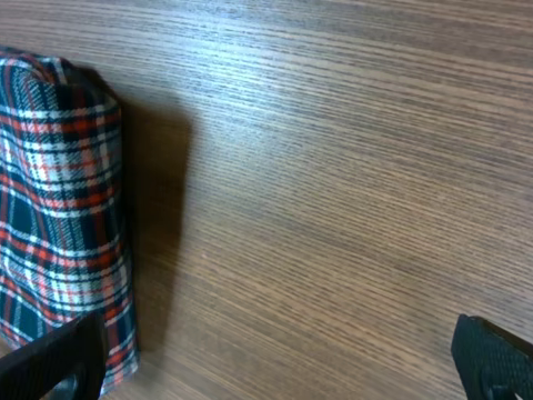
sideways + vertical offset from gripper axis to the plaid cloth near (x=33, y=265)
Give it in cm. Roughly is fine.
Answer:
left 15 cm, down 5 cm
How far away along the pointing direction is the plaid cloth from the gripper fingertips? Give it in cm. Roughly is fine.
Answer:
about 10 cm
